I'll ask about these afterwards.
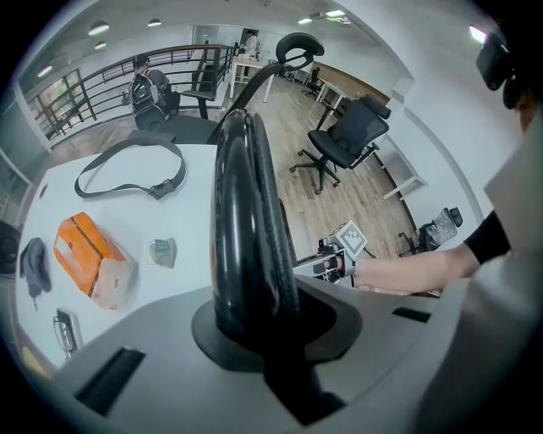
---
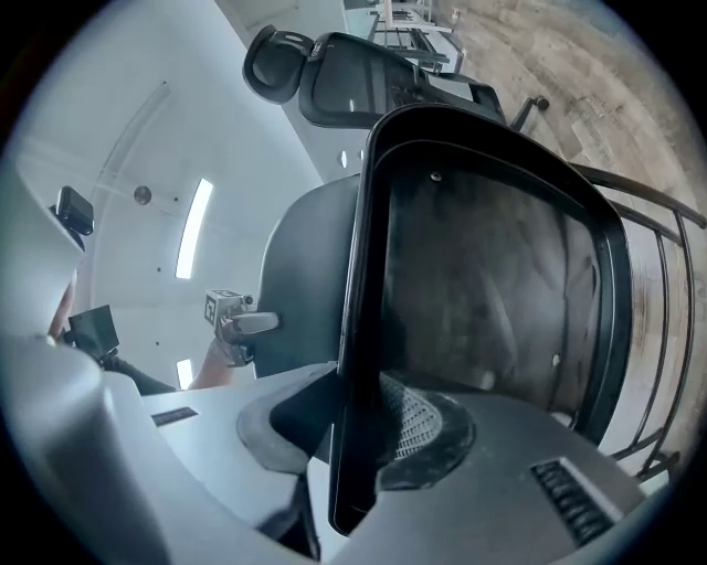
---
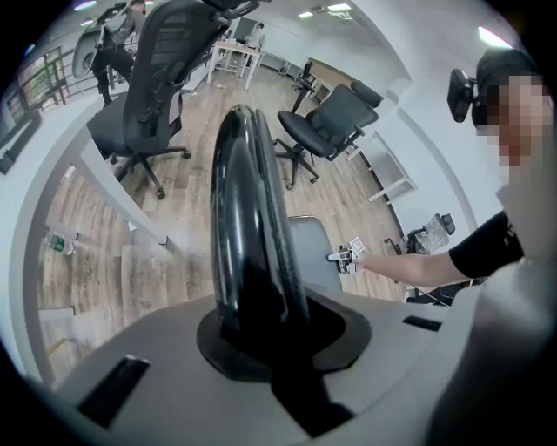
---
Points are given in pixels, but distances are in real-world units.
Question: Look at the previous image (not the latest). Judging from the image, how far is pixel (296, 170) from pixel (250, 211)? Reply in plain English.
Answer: Looks like 1.234 m.

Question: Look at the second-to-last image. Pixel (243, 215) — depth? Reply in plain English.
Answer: I'd say 2.720 m.

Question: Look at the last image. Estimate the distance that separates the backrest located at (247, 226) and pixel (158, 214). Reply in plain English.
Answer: Approximately 0.979 m.

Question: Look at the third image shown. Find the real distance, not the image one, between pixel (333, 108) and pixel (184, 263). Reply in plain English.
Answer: ~1.783 m

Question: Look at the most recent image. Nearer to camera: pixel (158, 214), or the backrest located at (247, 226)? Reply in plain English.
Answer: The backrest located at (247, 226).

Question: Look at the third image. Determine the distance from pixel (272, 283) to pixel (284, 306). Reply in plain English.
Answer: Best guess: 0.015 m.

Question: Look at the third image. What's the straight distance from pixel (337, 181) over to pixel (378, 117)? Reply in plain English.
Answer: About 0.949 m.

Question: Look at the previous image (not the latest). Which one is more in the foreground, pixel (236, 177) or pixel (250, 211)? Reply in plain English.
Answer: Should be pixel (236, 177).

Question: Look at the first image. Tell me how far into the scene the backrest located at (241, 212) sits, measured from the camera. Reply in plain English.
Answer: 0.068 m, roughly.

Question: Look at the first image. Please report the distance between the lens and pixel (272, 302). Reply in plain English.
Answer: The depth is 0.065 m.

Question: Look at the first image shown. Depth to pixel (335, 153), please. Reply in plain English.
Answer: It's about 1.067 m away.

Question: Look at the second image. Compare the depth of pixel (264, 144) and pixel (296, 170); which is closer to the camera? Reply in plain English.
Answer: It looks like pixel (264, 144) is nearer.

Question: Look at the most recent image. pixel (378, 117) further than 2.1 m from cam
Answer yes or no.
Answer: No.

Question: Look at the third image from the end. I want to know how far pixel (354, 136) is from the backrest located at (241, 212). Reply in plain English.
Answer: The distance is about 1.734 m.

